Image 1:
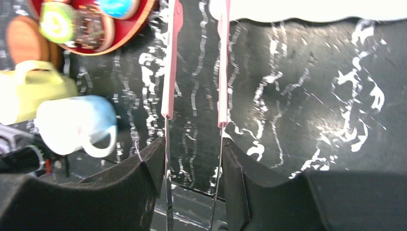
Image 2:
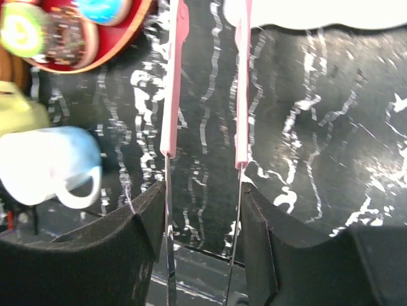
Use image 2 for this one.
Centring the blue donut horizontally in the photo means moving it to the right.
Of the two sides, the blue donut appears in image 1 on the left.
